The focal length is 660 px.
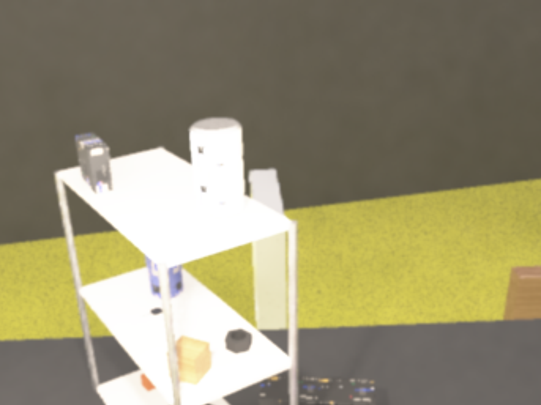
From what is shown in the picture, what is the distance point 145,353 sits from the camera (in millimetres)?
981

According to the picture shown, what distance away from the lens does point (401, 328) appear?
1445 millimetres

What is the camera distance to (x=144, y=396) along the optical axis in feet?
4.03

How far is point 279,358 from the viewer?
0.97m

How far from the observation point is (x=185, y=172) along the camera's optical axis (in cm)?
105.8

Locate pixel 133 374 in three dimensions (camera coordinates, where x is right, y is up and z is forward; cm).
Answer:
(-27.5, -34.6, 129.1)

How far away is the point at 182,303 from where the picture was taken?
111.5 cm

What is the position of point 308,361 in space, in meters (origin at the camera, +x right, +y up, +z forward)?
(0.077, -0.325, 1.338)

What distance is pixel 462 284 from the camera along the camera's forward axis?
284.9 cm

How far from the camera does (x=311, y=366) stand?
1.32 meters

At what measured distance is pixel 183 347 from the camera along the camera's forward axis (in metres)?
0.92
